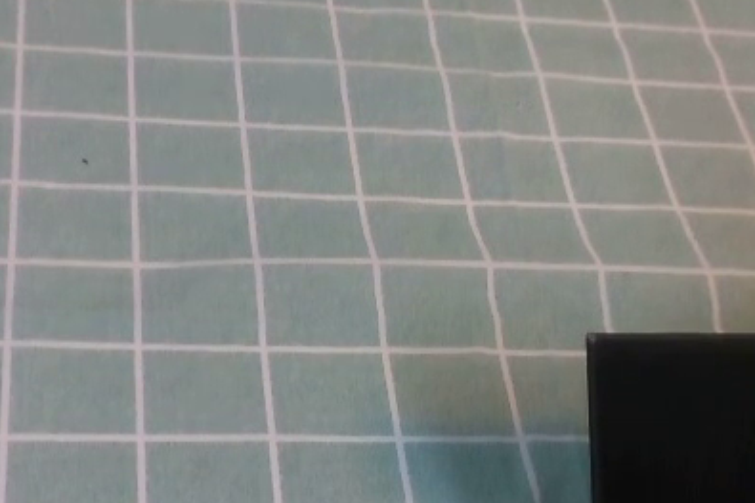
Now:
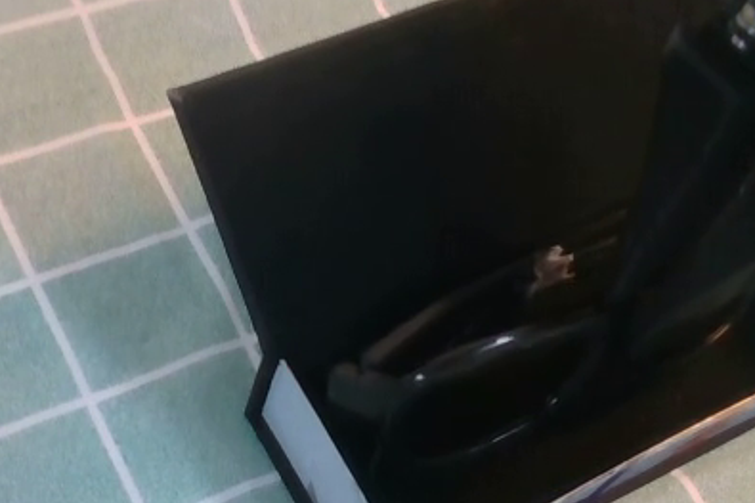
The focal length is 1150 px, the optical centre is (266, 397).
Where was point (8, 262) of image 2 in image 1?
[385, 421]
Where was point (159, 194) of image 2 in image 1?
[507, 408]
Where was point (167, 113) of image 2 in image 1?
[529, 354]
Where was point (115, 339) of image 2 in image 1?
[446, 500]
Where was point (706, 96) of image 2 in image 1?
moved
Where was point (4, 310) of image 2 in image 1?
[373, 453]
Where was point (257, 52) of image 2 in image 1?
[610, 331]
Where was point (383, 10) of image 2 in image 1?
[719, 329]
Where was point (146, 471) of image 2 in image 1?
out of view
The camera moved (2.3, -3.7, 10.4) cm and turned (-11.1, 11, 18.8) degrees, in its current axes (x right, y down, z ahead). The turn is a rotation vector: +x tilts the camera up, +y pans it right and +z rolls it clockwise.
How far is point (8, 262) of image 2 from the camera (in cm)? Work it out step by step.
In image 1: (385, 421)
Lens distortion: small
Corrected for the turn = (385, 421) rotated by (11.1, -11, -18.8) degrees = (131, 196)
Parallax in x = 131 - 8 = 123 px
Pixels from centre = 131 - 266 = -135 px
Depth = (focal length * move right - pixels from centre * move ahead) / parallax = (1150 * 2.3 - (-135) * 10.4) / 123 = (2645 - (-1404)) / 123 = 4049 / 123 = 32.9 cm
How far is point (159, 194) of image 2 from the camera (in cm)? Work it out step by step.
In image 1: (507, 408)
Lens distortion: small
Corrected for the turn = (507, 408) rotated by (11.1, -11, -18.8) degrees = (243, 145)
Parallax in x = 243 - 159 = 84 px
Pixels from centre = 243 - 266 = -23 px
Depth = (focal length * move right - pixels from centre * move ahead) / parallax = (1150 * 2.3 - (-23) * 10.4) / 84 = (2645 - (-239.2)) / 84 = 2884.2 / 84 = 34.3 cm
